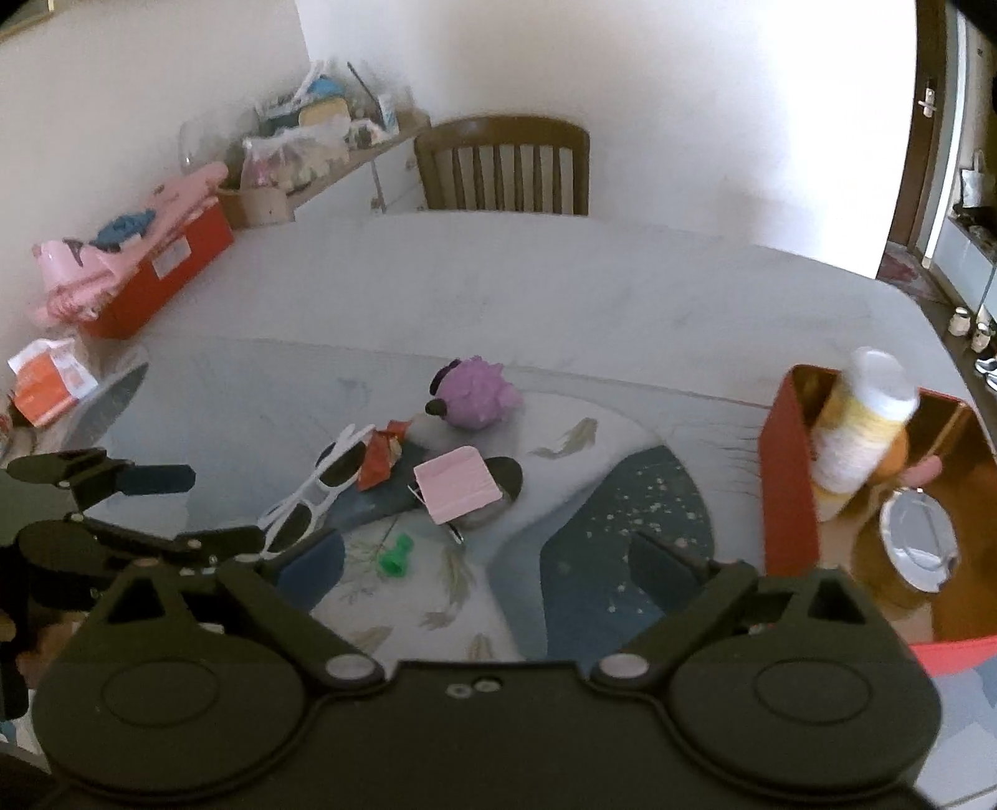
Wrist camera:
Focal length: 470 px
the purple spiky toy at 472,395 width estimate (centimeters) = 5
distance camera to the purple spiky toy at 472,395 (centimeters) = 30
